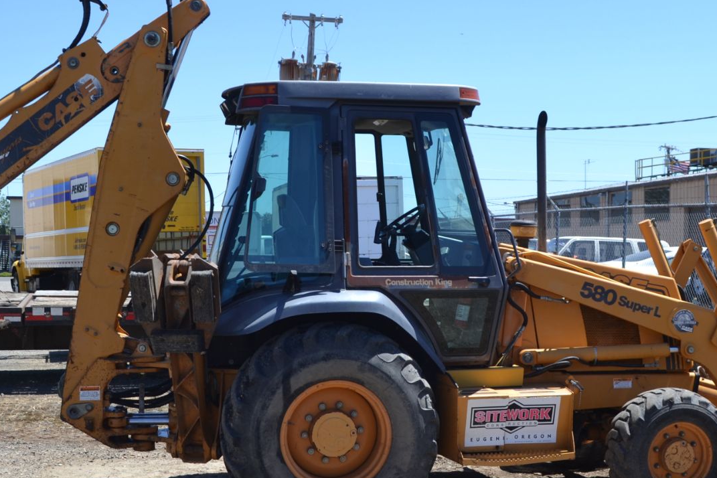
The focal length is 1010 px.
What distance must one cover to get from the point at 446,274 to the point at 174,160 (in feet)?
5.89

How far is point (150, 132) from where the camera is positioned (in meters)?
6.10

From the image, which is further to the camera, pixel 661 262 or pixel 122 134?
pixel 661 262

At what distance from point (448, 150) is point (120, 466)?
3.64 m

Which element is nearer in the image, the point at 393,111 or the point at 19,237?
the point at 393,111

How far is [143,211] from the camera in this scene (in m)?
6.06

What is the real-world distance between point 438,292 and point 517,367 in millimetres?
727

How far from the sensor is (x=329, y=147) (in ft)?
20.0

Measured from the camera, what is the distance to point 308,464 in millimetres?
5752

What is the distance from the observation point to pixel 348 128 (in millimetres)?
6124

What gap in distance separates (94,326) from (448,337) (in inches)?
84.5

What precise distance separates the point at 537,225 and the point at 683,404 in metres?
1.84

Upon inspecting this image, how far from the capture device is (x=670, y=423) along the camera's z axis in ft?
20.0

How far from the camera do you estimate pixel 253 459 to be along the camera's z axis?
18.5 ft

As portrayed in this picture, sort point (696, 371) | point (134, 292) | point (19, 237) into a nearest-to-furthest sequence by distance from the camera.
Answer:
1. point (134, 292)
2. point (696, 371)
3. point (19, 237)

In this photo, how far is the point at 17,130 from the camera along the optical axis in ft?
20.7

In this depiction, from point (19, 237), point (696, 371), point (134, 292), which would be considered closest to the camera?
point (134, 292)

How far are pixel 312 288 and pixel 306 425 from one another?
0.81m

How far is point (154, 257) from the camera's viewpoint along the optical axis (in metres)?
5.77

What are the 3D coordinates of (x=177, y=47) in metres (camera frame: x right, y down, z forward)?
(-1.13, -1.19, 6.31)

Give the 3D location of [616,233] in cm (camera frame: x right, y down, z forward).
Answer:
(874, -19, 3400)

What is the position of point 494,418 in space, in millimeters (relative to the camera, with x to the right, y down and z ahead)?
(824, 1086, 6059)
